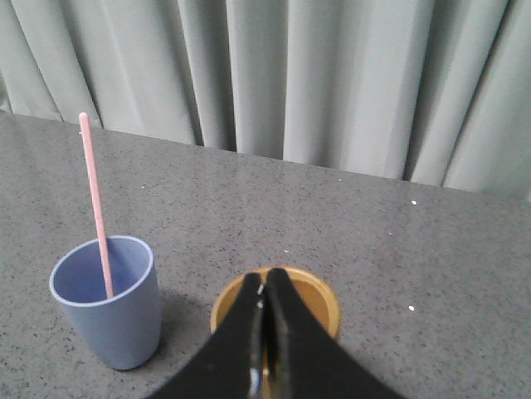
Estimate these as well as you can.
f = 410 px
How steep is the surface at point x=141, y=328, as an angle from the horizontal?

80°

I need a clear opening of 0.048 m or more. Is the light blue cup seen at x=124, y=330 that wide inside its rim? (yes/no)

Yes

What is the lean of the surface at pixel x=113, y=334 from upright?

8°

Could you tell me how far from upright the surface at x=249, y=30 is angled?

1°

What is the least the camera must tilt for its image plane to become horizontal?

54°

